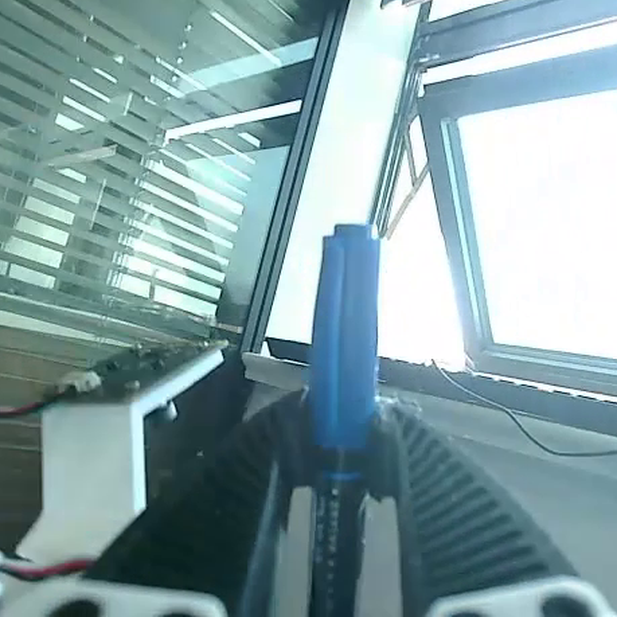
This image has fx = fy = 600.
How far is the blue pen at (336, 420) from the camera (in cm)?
11.8
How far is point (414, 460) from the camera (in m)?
0.105
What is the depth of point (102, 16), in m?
0.650
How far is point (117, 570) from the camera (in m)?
0.079
